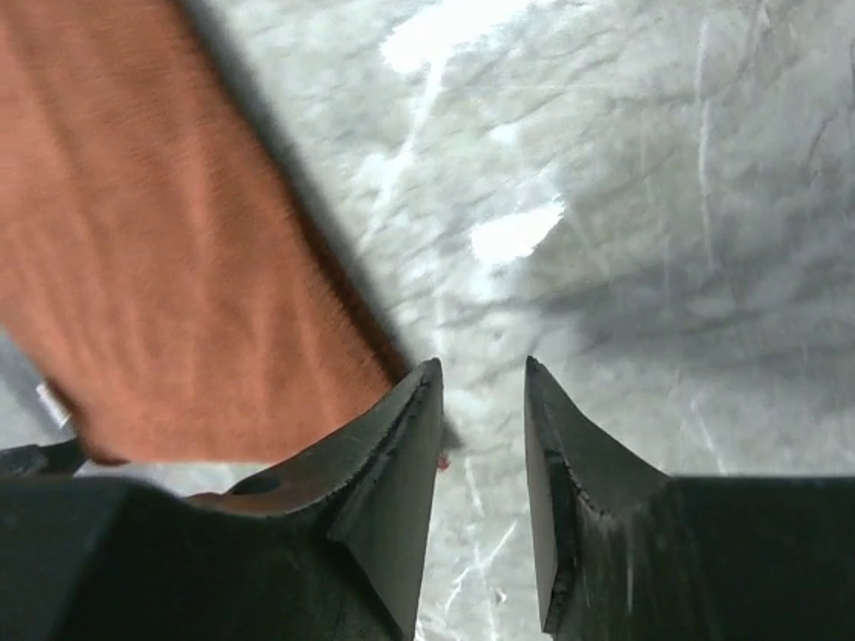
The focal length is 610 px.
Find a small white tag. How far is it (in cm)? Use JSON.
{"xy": [58, 413], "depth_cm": 37.3}
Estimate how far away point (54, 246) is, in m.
0.26
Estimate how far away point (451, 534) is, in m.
0.24
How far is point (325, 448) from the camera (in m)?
0.09
